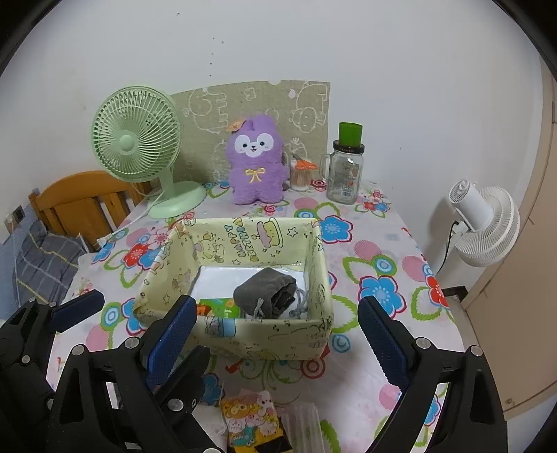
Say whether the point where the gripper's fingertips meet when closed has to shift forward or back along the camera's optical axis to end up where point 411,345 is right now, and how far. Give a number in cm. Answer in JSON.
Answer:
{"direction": "back", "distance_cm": 6.5}

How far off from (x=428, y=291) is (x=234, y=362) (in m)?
0.32

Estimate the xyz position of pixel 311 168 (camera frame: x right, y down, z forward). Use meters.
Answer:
(0.078, -0.160, 0.466)

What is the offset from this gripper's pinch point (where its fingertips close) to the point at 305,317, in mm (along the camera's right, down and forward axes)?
(36, 65, 133)

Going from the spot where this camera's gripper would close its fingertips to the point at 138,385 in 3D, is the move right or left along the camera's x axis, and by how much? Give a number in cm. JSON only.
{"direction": "left", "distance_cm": 4.6}

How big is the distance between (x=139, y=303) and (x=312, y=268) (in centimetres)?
19.4

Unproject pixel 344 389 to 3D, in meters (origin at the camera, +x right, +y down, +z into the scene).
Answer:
(0.077, 0.172, 0.193)

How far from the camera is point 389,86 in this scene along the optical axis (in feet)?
1.34

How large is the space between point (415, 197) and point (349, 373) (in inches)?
25.11

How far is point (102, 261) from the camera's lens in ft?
1.18

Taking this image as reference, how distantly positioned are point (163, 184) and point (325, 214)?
407 mm

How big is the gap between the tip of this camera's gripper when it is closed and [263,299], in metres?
0.11

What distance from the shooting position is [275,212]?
1.547ft

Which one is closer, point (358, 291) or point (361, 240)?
point (358, 291)

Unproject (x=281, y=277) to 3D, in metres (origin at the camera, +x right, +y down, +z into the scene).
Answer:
(0.005, 0.048, 0.264)

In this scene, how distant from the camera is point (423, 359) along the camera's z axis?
55 mm

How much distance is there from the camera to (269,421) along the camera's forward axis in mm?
145

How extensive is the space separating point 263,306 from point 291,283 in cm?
5.3

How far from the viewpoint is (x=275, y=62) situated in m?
0.40

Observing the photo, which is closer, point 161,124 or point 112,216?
point 161,124

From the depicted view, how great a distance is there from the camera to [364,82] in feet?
1.35

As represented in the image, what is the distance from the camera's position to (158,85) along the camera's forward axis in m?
0.41

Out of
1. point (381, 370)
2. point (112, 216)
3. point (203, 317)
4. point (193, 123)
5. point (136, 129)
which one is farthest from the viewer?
point (112, 216)

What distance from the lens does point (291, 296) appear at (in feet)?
0.89

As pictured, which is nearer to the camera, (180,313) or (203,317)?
(180,313)

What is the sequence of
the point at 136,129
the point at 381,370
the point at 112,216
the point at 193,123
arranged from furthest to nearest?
the point at 112,216
the point at 193,123
the point at 136,129
the point at 381,370

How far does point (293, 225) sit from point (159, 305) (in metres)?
0.20
